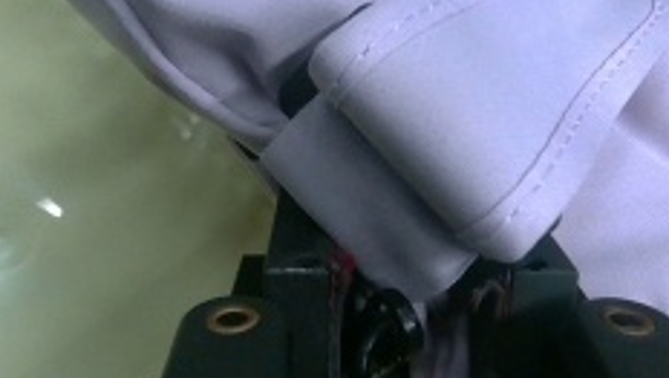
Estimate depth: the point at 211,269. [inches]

9.5

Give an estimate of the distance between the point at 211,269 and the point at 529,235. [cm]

18.1

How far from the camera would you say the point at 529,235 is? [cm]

7.6

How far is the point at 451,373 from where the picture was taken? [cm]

8.9

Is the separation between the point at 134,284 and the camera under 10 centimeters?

No.

